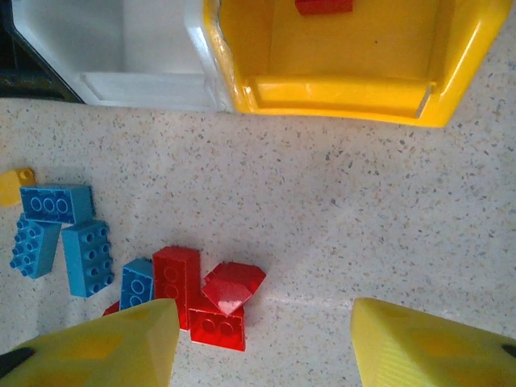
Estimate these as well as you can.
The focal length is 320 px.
### An instruction says 'move ___ from the red lego located at 212,328 to reach the blue brick located at 86,246' in the camera's view. Which word would make it wrong, left or right?
[a] right [b] left
a

### Choose true or false: in the wrist camera view, the gripper is to the right of the blue brick located at 86,246.
[a] true [b] false
a

